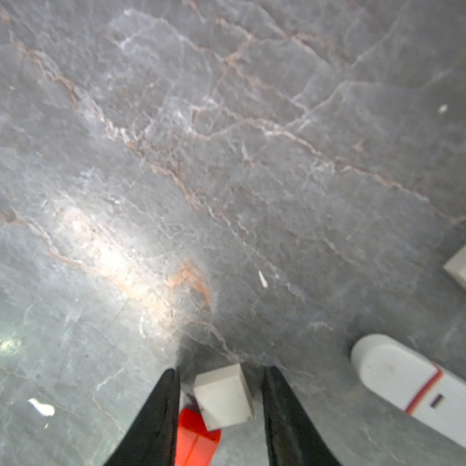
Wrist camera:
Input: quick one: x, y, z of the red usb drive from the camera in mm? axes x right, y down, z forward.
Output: (-9, 72, 96)
